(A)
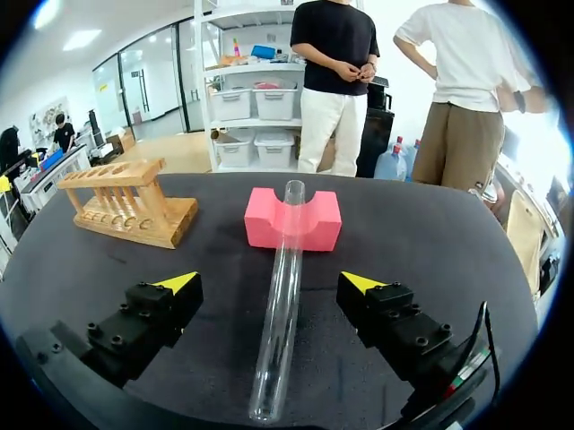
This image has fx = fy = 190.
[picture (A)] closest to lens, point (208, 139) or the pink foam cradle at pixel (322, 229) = pink foam cradle at pixel (322, 229)
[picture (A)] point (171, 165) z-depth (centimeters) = 204
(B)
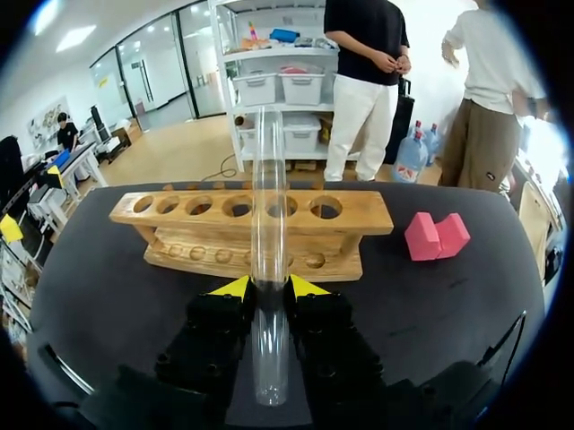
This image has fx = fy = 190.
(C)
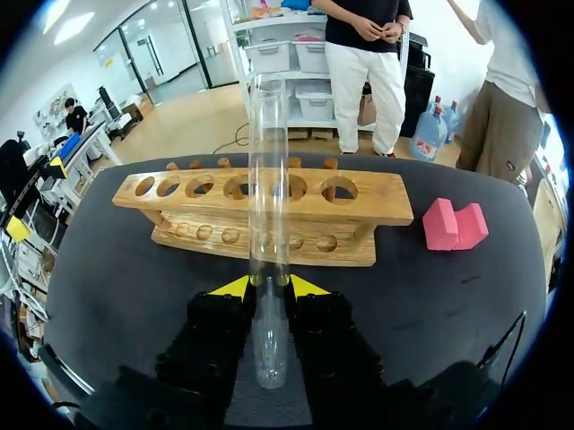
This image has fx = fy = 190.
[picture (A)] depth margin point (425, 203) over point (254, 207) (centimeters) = 6
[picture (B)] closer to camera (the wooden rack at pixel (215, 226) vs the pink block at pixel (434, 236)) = wooden rack
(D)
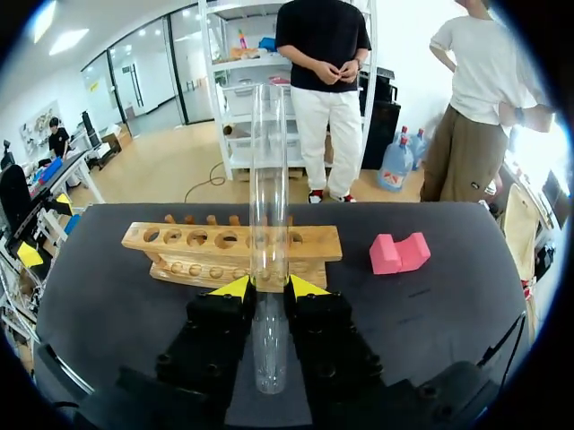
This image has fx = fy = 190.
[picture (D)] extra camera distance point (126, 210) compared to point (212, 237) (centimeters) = 15
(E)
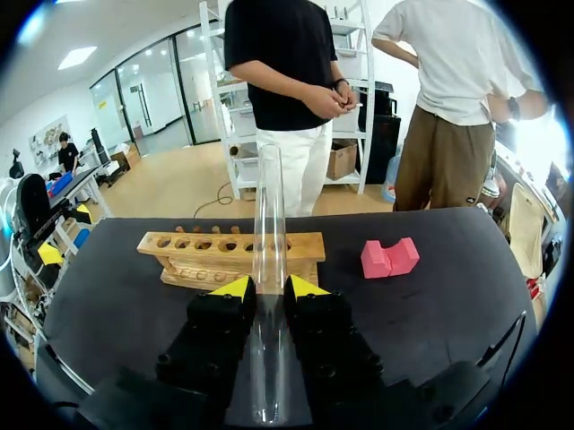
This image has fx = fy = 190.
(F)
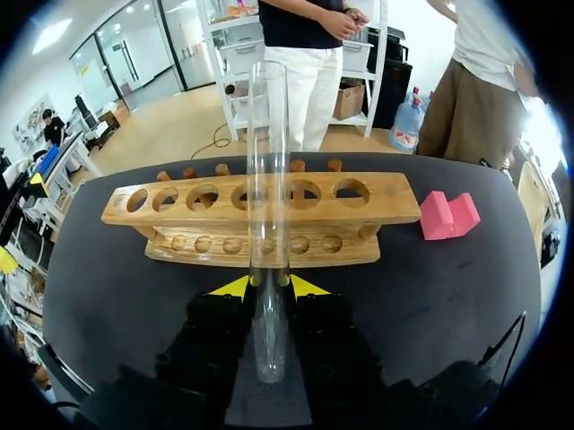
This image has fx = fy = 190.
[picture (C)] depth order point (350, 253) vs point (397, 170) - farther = point (397, 170)
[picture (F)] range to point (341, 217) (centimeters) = 9
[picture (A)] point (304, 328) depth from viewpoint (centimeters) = 11
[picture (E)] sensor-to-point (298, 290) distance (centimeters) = 9
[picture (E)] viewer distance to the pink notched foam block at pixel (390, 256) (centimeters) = 24
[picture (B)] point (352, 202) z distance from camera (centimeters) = 12
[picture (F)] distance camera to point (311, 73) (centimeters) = 60
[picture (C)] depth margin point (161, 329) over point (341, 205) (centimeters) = 4
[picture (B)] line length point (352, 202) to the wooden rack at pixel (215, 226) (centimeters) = 9
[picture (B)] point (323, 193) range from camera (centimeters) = 13
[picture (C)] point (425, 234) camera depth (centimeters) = 16
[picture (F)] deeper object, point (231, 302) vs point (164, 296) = point (164, 296)
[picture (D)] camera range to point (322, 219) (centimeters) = 30
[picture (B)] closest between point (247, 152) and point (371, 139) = point (371, 139)
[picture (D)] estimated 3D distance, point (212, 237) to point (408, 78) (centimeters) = 218
